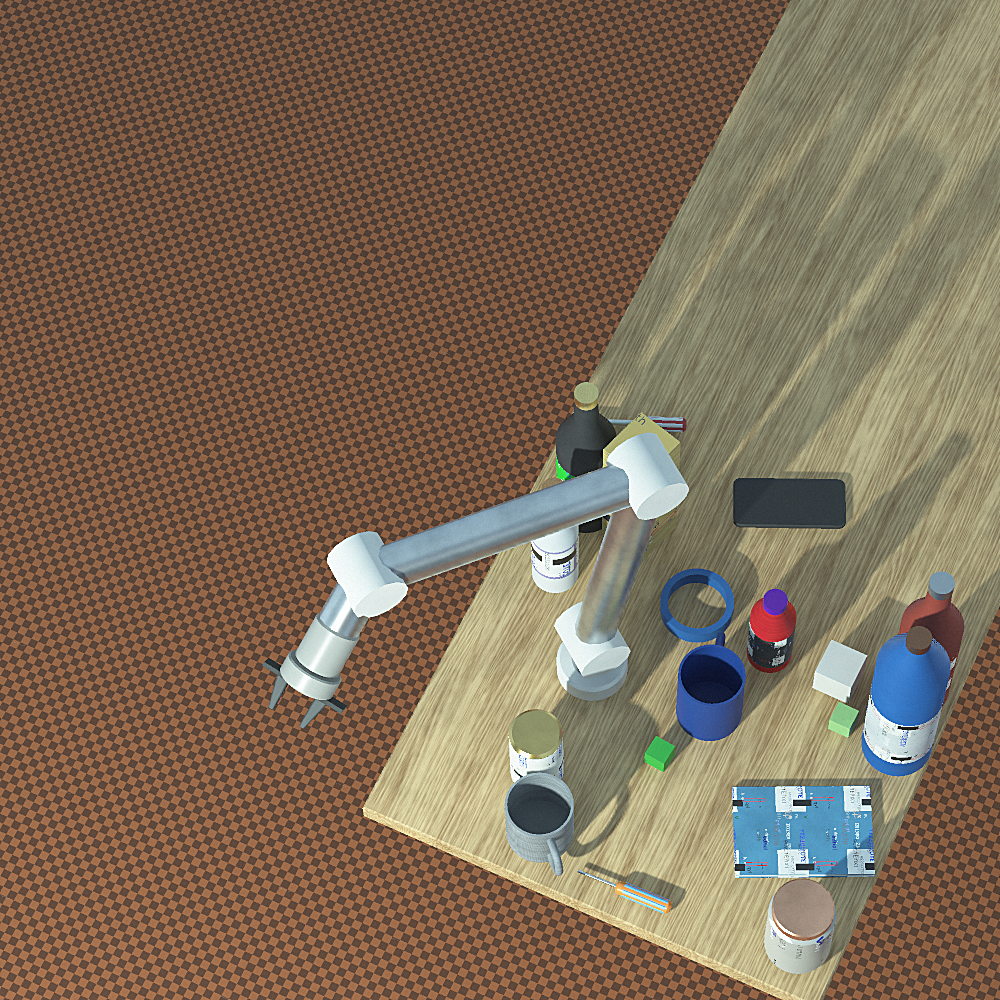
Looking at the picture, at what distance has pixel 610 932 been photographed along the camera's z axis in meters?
4.882

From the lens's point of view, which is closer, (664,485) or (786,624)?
(664,485)

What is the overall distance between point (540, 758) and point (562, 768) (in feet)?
0.306

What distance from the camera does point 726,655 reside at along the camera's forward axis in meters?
3.985

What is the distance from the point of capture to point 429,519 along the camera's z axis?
5215 millimetres

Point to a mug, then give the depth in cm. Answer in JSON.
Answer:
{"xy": [540, 819], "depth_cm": 398.6}

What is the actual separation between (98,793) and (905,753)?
61.08 inches

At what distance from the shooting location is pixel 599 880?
3.940 meters

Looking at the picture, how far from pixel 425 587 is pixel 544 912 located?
582 millimetres

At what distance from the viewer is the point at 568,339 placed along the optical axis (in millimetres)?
5366

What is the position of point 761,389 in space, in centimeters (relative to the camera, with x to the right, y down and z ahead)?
(34.6, -14.6, 426.6)

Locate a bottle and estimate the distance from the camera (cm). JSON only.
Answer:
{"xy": [771, 632], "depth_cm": 397.6}

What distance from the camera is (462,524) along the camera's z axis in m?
3.681

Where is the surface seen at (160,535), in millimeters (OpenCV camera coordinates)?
(-549, 57, 5213)

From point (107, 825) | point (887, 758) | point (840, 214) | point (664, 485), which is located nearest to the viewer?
point (664, 485)

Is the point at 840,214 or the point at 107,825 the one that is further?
the point at 107,825

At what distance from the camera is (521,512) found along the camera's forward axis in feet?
12.047

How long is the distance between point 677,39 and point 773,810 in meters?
2.046

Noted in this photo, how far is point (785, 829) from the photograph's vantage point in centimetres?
396.5
